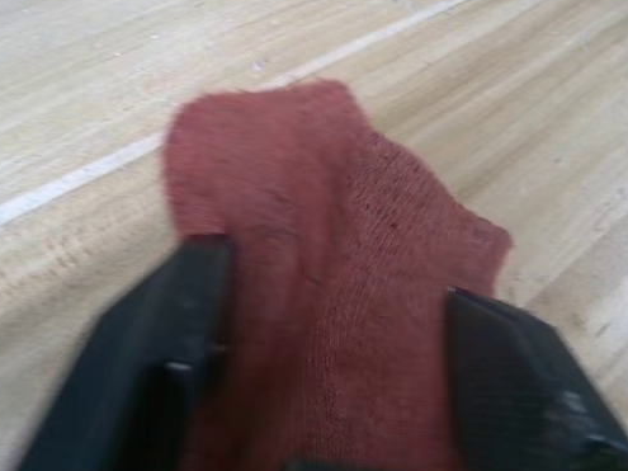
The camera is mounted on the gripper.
Question: Distance of the spot at pixel (x=418, y=137) from the lens?
A) 0.14 m
B) 0.28 m
C) 0.07 m
D) 0.57 m
Answer: A)

Question: Distance of the spot at pixel (x=406, y=84) from the lens?
A) 0.15 m
B) 0.25 m
C) 0.08 m
Answer: A)

Question: Distance of the spot at pixel (x=6, y=51) from the lens?
A) 0.07 m
B) 0.13 m
Answer: B)

